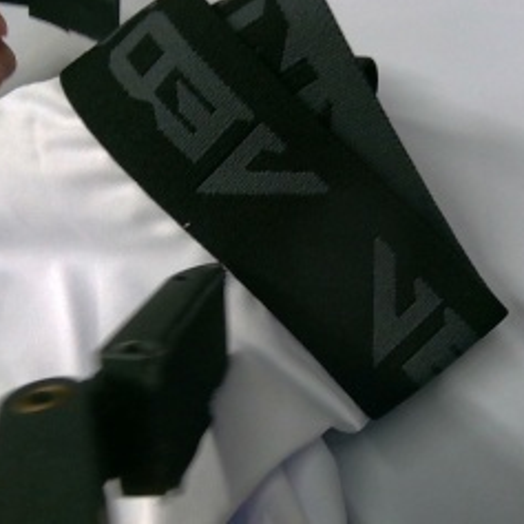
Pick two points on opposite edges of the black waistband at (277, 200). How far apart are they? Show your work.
Real span ≈ 4.6 cm
Opposite edges: (210, 253), (385, 117)
Apparent span = √((385 - 210)² + (253 - 117)²) = 222 px
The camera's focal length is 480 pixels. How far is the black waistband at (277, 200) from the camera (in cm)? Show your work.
Distance from the camera = focal length · real span / apparent span = 480 · 4.6 / 222 = 9.9 cm
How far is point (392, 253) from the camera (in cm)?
9.8
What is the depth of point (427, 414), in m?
0.11
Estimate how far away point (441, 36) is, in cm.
16.4
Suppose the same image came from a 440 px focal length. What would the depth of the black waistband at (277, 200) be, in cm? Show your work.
Distance from the camera = focal length · real span / apparent span = 440 · 4.6 / 222 = 9.1 cm
